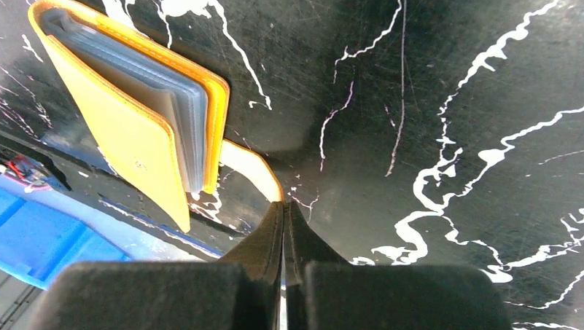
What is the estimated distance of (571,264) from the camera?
13.2cm

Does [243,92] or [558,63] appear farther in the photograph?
[243,92]

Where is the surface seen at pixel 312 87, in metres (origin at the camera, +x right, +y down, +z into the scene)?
(0.007, -0.027, 0.110)

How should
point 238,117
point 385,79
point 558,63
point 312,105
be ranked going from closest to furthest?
1. point 558,63
2. point 385,79
3. point 312,105
4. point 238,117

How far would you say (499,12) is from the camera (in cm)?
7.2

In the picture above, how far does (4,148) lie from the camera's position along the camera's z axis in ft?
1.081

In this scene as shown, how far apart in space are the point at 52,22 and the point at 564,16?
0.508 ft

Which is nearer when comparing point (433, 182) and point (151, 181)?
point (433, 182)

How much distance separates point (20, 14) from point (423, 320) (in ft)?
0.635

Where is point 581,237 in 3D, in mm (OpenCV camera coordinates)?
(107, 27, 118)

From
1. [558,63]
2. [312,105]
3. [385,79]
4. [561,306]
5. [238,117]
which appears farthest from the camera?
[561,306]

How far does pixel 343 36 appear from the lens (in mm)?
90

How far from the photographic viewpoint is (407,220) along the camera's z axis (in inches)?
6.01

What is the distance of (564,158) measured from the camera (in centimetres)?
9.4

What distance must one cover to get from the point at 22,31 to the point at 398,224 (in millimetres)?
207

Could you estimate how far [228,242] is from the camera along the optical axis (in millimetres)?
298

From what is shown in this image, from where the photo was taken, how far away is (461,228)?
0.463ft

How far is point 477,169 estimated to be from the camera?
111mm

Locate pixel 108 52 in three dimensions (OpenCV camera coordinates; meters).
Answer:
(-0.067, -0.041, 0.113)

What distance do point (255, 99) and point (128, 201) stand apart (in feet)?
0.842

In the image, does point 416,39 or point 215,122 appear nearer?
point 416,39

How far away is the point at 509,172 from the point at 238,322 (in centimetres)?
10.6
